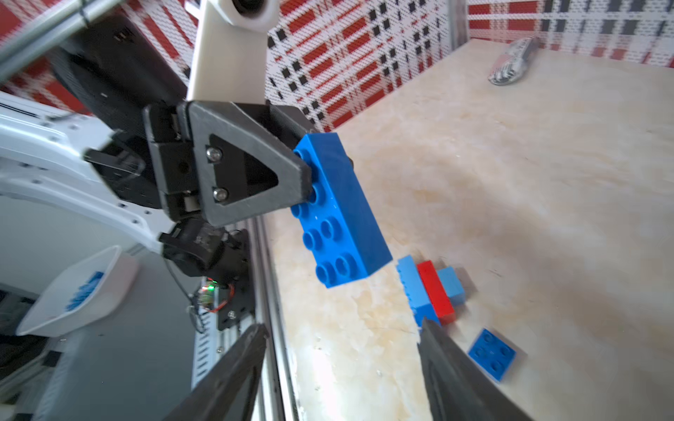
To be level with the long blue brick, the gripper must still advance 2.5 centimetres.
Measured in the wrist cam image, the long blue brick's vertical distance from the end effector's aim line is 4.2 centimetres up.
